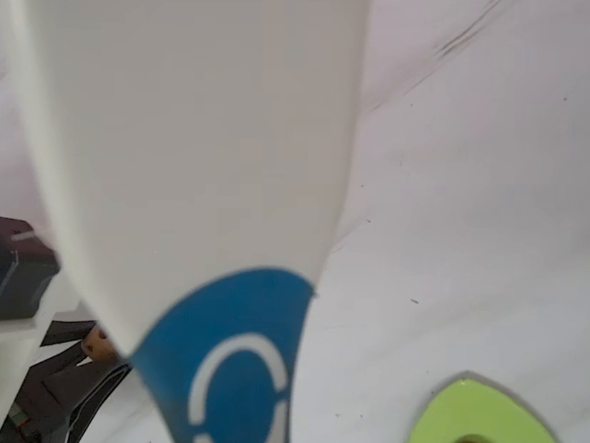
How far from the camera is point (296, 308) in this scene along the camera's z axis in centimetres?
6.2

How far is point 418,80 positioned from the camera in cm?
27.9

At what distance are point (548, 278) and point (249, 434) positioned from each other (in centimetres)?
21.4

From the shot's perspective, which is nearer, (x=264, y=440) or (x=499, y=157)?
(x=264, y=440)

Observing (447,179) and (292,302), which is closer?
(292,302)

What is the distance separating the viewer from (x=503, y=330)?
23.9cm

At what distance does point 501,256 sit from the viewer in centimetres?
24.6

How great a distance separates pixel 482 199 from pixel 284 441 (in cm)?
21.5

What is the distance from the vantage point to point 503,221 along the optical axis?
0.249 meters

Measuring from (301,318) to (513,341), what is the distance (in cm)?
20.6

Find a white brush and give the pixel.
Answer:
(192, 64)

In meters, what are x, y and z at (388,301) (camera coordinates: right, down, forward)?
(0.048, 0.040, 0.259)

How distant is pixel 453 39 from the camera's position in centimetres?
27.8

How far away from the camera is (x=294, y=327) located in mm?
62

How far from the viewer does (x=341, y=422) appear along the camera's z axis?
255mm

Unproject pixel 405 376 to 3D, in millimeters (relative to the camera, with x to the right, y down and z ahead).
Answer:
(55, 74, 249)

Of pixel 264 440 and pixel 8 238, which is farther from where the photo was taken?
pixel 8 238

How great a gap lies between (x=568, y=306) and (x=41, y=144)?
0.243 meters
